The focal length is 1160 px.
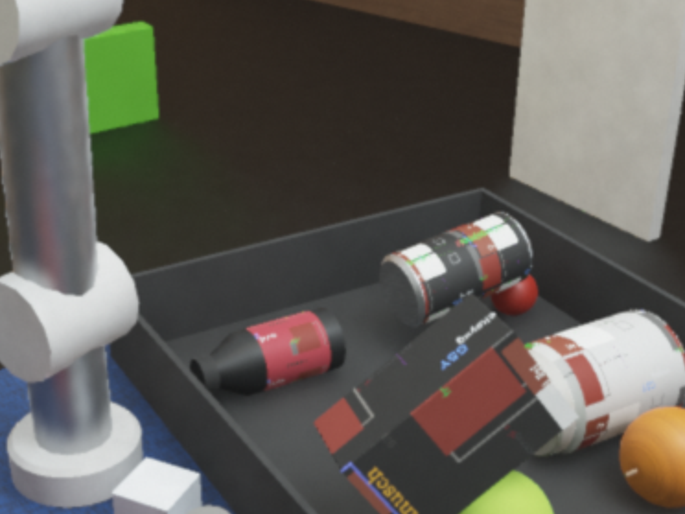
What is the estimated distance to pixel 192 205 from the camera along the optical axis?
2878 millimetres

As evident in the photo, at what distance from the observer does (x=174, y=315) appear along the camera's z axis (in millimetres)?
1023

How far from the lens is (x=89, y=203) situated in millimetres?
756

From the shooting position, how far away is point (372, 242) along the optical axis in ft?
3.643

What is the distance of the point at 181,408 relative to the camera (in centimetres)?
87.5

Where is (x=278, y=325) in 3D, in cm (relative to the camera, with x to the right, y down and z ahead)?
(-5.3, 5.6, 95.3)

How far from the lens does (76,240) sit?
754mm

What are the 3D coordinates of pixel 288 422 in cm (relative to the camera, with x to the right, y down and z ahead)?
(-4.4, 13.3, 92.1)

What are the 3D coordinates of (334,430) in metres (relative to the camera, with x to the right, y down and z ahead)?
(-0.005, 0.109, 0.729)

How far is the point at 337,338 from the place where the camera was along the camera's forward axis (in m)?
0.961

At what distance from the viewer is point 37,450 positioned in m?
0.828

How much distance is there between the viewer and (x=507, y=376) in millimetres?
702
